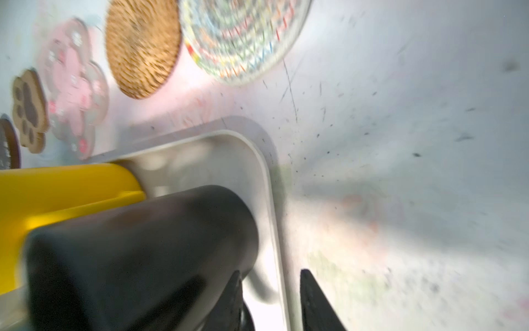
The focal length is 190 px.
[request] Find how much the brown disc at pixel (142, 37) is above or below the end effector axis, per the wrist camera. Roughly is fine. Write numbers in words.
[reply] Up: one hundred sixteen millimetres
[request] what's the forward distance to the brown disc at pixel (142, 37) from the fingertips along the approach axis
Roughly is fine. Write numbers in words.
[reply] One hundred fifty-three millimetres
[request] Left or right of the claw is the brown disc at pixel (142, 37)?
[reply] Left
